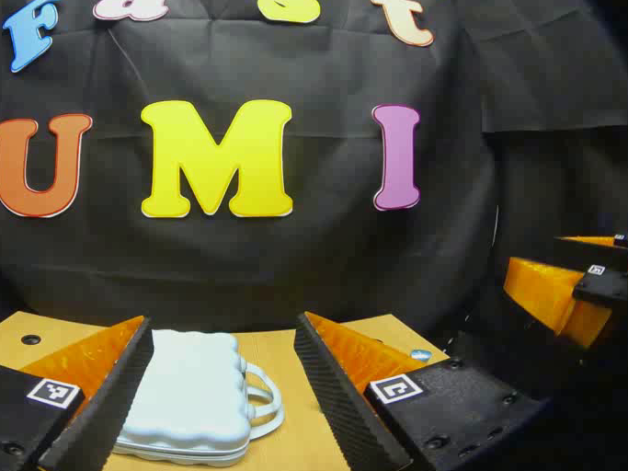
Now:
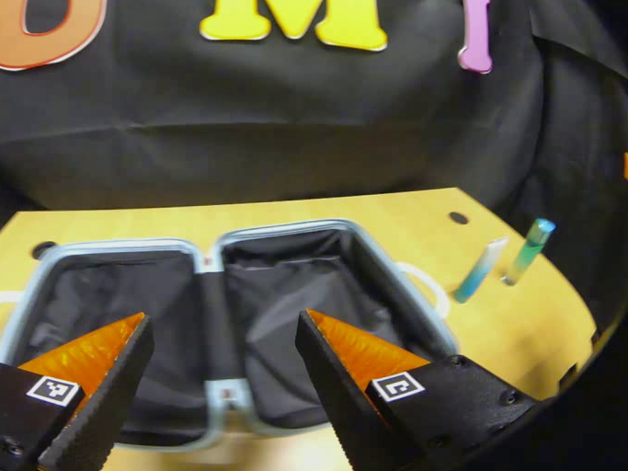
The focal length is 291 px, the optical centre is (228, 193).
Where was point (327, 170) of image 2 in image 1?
[247, 313]
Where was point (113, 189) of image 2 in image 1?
[83, 312]
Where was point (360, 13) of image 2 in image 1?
[268, 182]
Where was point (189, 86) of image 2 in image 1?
[134, 249]
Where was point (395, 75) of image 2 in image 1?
[302, 235]
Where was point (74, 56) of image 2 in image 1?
[59, 215]
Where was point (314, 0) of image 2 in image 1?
[227, 176]
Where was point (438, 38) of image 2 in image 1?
[348, 189]
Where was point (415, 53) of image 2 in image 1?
[322, 211]
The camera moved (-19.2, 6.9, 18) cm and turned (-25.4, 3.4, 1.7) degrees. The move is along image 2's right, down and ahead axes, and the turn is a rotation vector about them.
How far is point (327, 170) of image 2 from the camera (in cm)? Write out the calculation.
Same point in image 1: (247, 313)
Lens distortion: too large to triangulate
Depth: about 56.3 cm
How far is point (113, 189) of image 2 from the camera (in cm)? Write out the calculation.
Same point in image 1: (83, 312)
Lens distortion: too large to triangulate
Depth: about 52.4 cm
